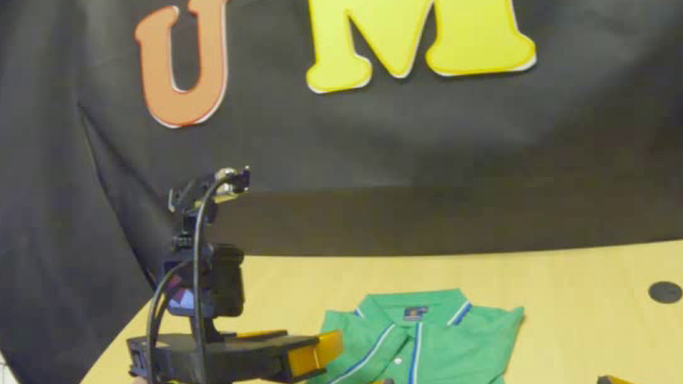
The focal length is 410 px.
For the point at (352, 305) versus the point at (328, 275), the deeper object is the point at (328, 275).
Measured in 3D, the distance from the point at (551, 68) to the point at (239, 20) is 525 mm.
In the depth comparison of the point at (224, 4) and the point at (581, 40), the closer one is the point at (581, 40).
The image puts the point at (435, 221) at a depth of 654 mm.
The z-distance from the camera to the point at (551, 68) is 451 mm.
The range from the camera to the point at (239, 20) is 640 mm.
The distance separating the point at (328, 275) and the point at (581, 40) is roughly 599 mm.
